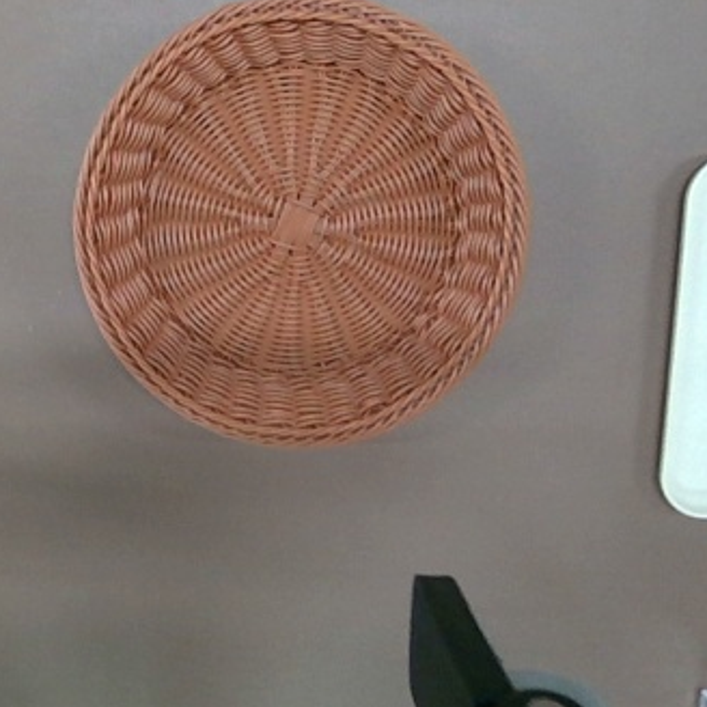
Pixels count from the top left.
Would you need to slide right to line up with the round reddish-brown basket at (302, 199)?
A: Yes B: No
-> A: Yes
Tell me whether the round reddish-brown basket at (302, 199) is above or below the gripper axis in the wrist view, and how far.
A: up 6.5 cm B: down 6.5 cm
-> A: up 6.5 cm
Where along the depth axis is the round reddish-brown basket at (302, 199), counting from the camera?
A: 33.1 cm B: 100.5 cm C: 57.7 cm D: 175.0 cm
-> C: 57.7 cm
